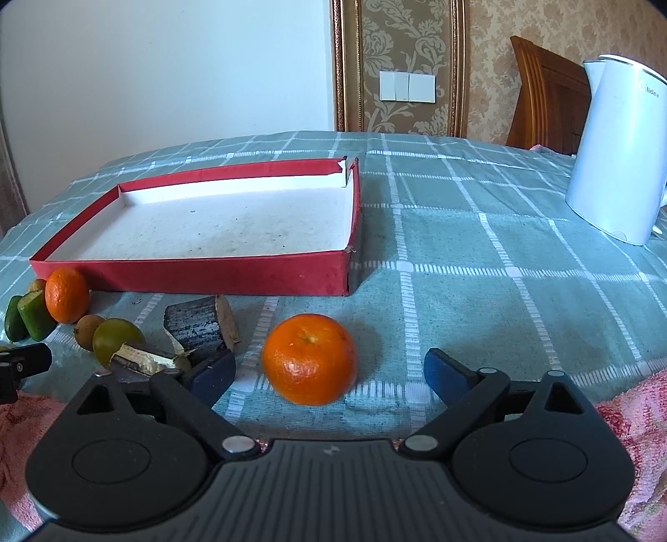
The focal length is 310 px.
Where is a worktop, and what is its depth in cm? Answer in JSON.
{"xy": [479, 292], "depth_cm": 20.0}
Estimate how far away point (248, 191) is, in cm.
34.2
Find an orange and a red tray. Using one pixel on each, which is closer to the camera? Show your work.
Orange: at (310, 359), depth ≈ 12.7 cm
Red tray: at (196, 277), depth ≈ 19.4 cm
Compare the depths: 12.7 < 19.4
Answer: orange
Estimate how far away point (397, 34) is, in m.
0.654
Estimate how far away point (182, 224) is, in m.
0.292
